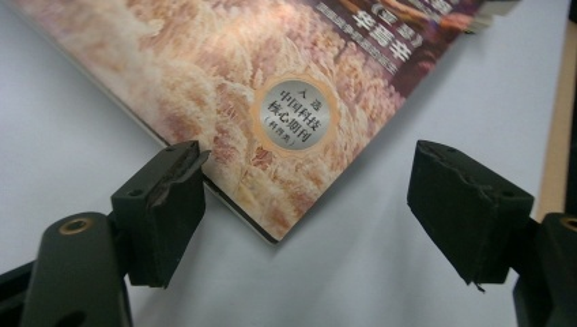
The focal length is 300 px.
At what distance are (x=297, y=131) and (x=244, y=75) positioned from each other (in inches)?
1.13

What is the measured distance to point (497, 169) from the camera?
13.8 centimetres

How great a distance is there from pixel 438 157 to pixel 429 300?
5.9 cm

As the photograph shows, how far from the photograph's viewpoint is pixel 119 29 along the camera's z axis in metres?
0.108

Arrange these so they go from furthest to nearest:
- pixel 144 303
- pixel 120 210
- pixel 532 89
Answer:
1. pixel 532 89
2. pixel 144 303
3. pixel 120 210

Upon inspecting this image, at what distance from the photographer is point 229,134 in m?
0.108

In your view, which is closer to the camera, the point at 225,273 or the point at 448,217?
the point at 448,217

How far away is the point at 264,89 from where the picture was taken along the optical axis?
109mm

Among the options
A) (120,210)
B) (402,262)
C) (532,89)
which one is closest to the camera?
(120,210)

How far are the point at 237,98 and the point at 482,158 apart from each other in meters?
0.117

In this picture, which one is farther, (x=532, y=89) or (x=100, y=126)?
(x=532, y=89)

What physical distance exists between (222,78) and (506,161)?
13.7 centimetres

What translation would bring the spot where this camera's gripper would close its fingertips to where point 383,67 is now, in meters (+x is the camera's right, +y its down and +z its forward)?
(0.027, -0.039, 0.004)

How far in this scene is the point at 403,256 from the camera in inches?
4.49

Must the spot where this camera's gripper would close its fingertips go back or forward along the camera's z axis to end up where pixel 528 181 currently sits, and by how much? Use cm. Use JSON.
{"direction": "forward", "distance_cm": 2.7}

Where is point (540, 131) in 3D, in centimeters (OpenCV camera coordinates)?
(13.2, -1.6, 15.3)

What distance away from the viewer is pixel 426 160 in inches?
3.48

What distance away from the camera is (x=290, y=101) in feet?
0.360

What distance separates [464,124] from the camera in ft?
0.474

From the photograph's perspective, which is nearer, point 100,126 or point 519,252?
point 519,252

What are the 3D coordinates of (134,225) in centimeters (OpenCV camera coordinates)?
(-3.4, 1.4, 6.4)

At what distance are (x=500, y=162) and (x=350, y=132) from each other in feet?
0.275

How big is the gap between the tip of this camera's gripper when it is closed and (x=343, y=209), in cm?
2.1

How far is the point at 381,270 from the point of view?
11.0 cm

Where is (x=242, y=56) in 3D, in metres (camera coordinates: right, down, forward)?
(-0.017, -0.040, 0.110)

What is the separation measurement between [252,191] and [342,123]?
42 mm

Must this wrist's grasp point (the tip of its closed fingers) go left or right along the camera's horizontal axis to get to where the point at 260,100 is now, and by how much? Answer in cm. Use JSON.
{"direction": "left", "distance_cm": 2.0}
